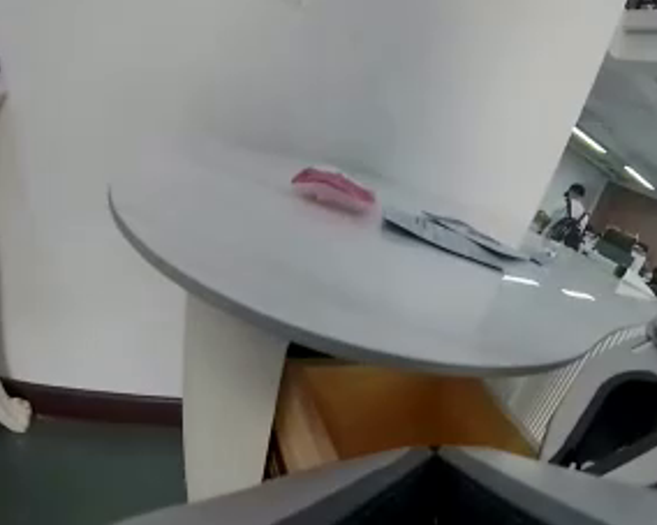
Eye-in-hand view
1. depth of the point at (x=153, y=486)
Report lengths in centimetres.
81.7 cm
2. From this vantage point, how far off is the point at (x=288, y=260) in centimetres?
22.7 cm
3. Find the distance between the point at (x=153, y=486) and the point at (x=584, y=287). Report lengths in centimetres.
108.5 cm
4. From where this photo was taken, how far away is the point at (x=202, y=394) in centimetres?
36.0 cm
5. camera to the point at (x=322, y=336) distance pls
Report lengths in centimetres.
15.9 cm
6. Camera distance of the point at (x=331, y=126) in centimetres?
68.8 cm
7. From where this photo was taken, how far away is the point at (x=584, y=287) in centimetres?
44.0 cm
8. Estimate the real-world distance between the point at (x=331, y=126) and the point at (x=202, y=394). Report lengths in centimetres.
53.8 cm
